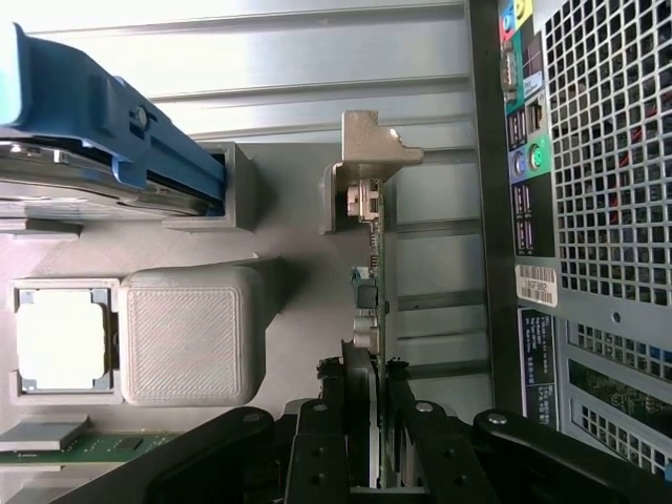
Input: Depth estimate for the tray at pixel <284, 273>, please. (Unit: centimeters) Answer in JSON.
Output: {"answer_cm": 22.5}
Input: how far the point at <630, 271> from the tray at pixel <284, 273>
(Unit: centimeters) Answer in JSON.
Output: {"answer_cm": 15.5}
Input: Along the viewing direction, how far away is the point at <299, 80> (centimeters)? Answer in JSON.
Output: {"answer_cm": 22.7}
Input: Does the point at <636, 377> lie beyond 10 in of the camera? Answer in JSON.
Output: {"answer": false}
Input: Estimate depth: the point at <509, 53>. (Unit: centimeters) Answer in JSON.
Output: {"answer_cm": 19.7}
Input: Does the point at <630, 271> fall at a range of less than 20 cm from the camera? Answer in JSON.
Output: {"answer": true}
